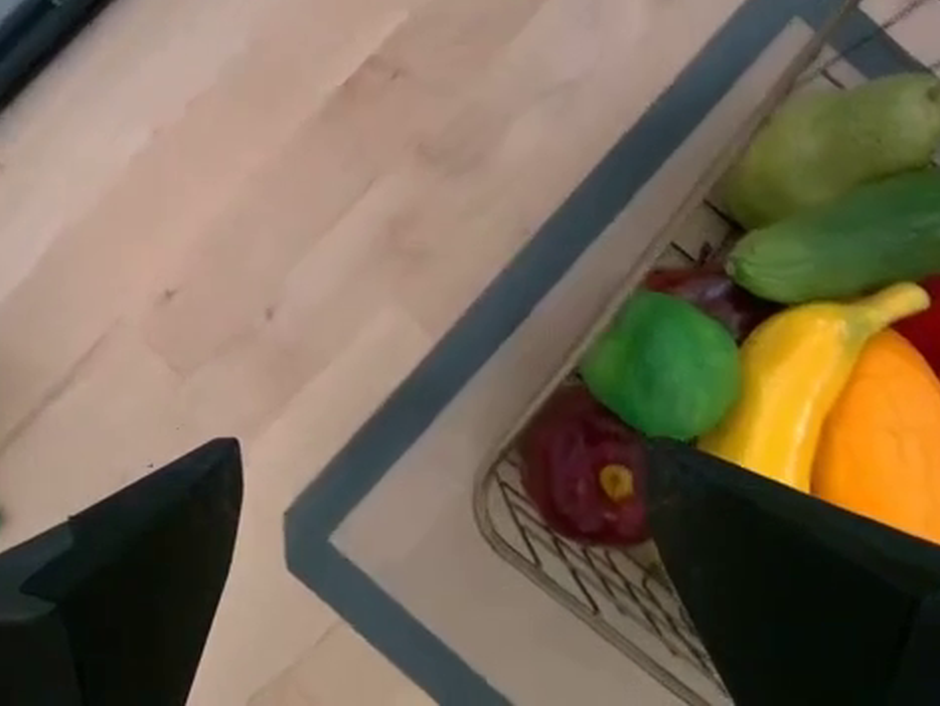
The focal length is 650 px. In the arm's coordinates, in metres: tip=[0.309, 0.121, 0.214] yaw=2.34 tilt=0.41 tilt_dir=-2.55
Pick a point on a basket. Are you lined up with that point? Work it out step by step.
Basket: pixel (939, 30)
Spot straight below the gripper: (370, 413)
Offset right in the picture ≈ 0.305 m
Offset up in the picture ≈ 0.203 m
Picture right, in the arm's axes = (cos(yaw), sin(yaw)) = (cos(2.34), sin(2.34)) = (-0.696, 0.718)
Picture up, in the arm's axes = (-sin(yaw), cos(yaw)) = (-0.718, -0.696)
Move = offset right · picture right + offset up · picture up = 0.305 · (-0.696, 0.718) + 0.203 · (-0.718, -0.696) = (-0.358, 0.078) m
New position = tip + move = (0.309, 0.121) + (-0.358, 0.078) = (-0.049, 0.199) m
Length of the move = √((-0.358)² + 0.078²) = 0.366 m
Lined up (within 0.02 m)? 0.366 ≥ 0.02, so no
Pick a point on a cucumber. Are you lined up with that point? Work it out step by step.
Cucumber: pixel (921, 221)
Spot straight below the gripper: (370, 413)
Offset right in the picture ≈ 0.201 m
Offset up in the picture ≈ 0.074 m
Picture right, in the arm's axes = (cos(yaw), sin(yaw)) = (cos(2.34), sin(2.34)) = (-0.696, 0.718)
Picture up, in the arm's axes = (-sin(yaw), cos(yaw)) = (-0.718, -0.696)
Move = offset right · picture right + offset up · picture up = 0.201 · (-0.696, 0.718) + 0.074 · (-0.718, -0.696) = (-0.193, 0.093) m
New position = tip + move = (0.309, 0.121) + (-0.193, 0.093) = (0.116, 0.214) m
Length of the move = √((-0.193)² + 0.093²) = 0.214 m
Lined up (within 0.02 m)? 0.214 ≥ 0.02, so no
